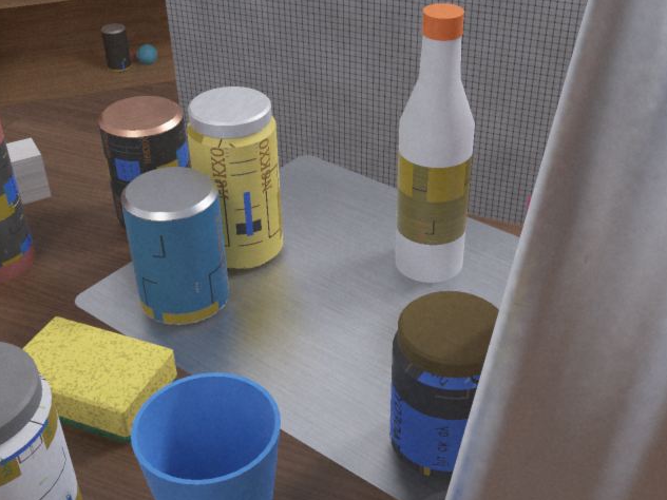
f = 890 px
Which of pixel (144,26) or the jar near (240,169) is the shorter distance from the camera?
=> the jar near (240,169)
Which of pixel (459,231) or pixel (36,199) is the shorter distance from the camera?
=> pixel (459,231)
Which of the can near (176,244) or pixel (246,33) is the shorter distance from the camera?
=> the can near (176,244)
